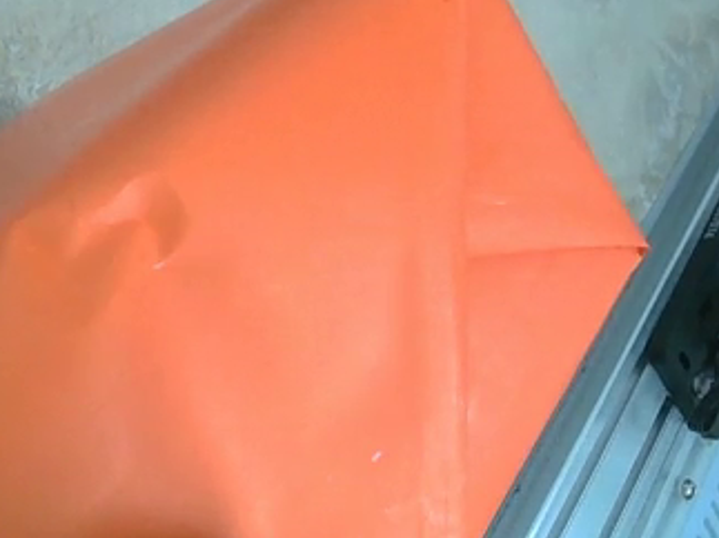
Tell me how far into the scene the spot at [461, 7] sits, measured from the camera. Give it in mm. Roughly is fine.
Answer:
115 mm
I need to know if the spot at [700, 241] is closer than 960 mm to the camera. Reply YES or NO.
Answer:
YES
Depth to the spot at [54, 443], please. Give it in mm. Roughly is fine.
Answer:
77 mm
